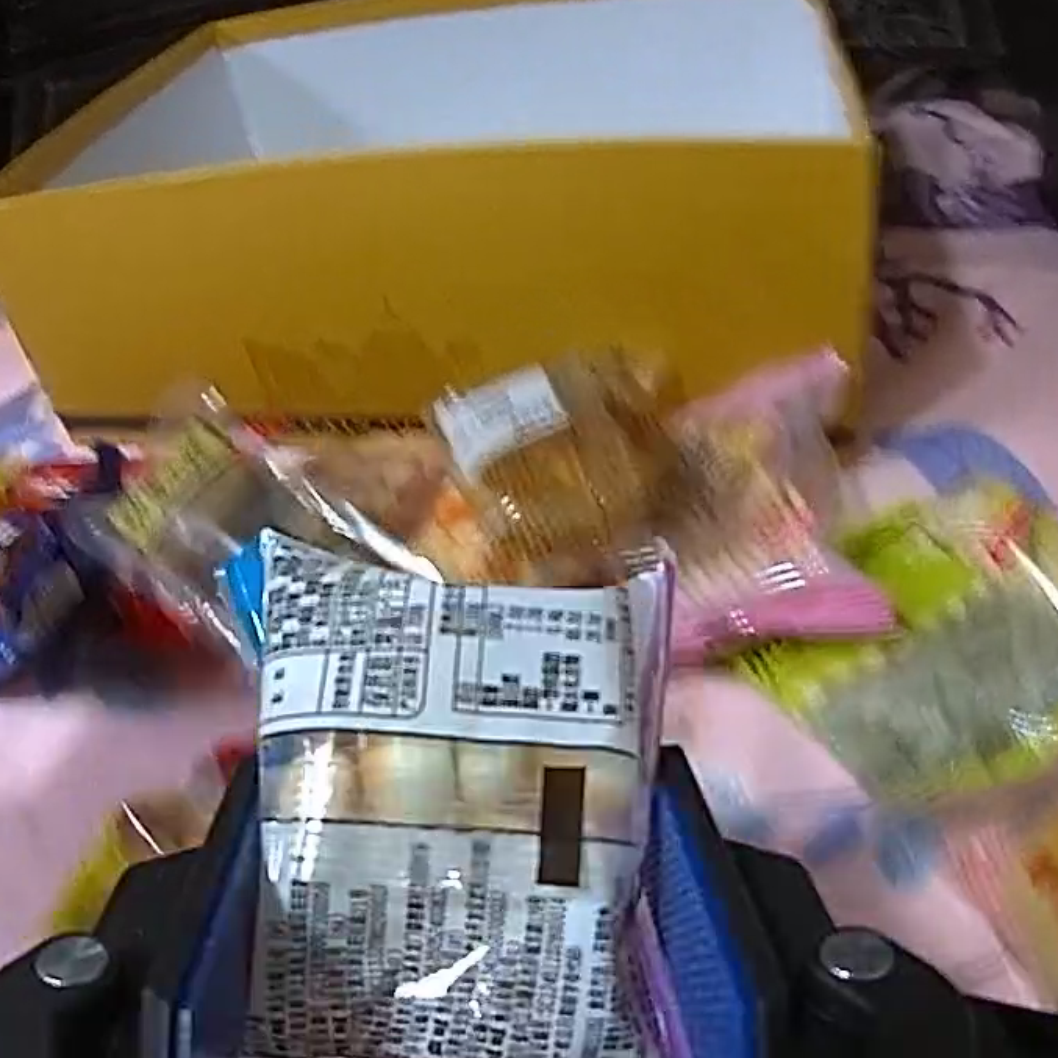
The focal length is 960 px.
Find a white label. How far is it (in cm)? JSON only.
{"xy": [482, 424], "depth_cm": 26.2}
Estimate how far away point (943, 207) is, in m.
0.414
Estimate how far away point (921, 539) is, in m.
0.254
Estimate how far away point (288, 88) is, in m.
0.482
